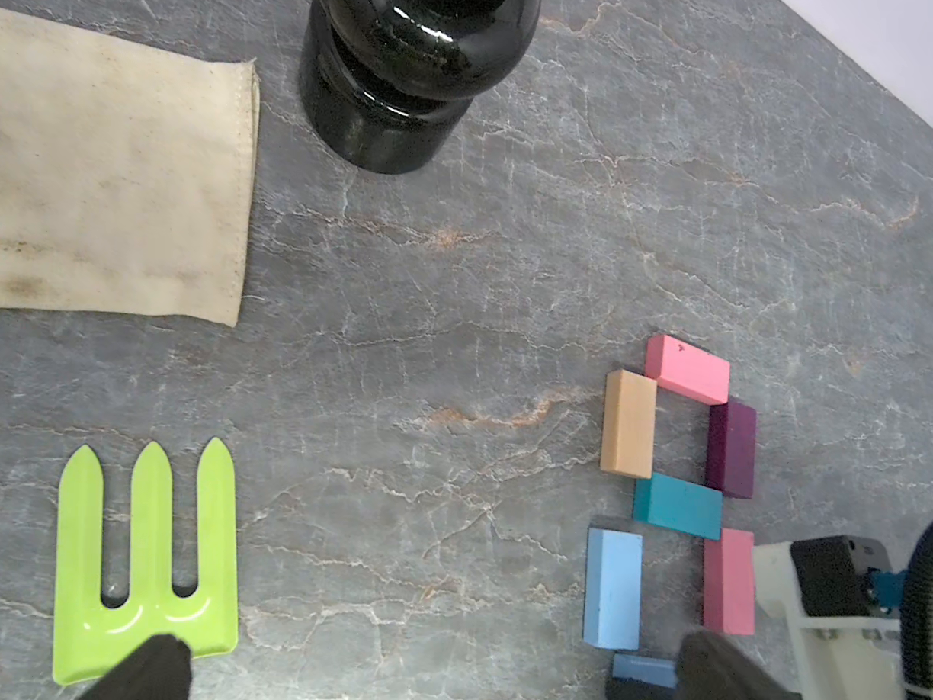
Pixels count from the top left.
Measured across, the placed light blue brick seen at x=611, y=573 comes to 3.3 centimetres.
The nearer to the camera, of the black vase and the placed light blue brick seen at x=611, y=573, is the black vase.
